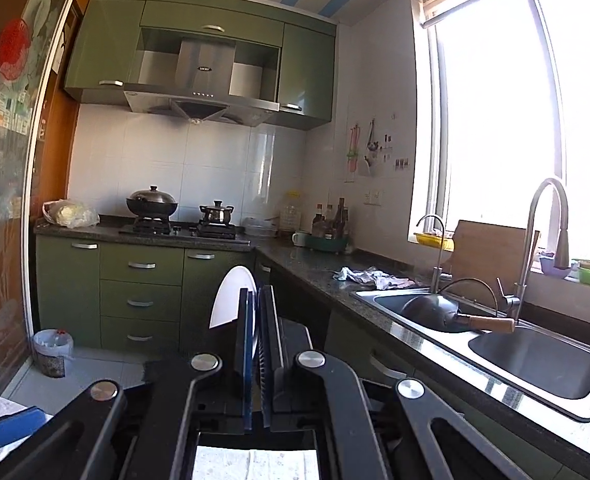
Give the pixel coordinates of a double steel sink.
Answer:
[512,345]

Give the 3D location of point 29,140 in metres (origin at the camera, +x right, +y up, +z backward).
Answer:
(-1.336, 0.500, -1.149)

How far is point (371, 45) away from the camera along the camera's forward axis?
169.5cm

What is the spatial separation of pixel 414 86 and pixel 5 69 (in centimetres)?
192.0

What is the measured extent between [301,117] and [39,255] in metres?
1.853

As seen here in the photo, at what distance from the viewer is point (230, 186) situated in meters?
2.247

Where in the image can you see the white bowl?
(233, 296)

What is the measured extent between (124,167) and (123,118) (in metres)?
0.359

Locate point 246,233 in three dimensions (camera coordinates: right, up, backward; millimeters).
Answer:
(-342, 49, -2248)

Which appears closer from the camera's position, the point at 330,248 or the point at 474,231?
the point at 474,231

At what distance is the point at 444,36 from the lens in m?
1.302

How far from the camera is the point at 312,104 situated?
78.37 inches

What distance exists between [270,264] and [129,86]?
125.2 centimetres

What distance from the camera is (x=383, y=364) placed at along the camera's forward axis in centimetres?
70.6

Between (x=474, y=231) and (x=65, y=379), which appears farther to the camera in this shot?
(x=65, y=379)

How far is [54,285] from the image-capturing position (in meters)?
1.400

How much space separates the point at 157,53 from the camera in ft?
6.151

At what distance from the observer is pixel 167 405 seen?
0.199 ft
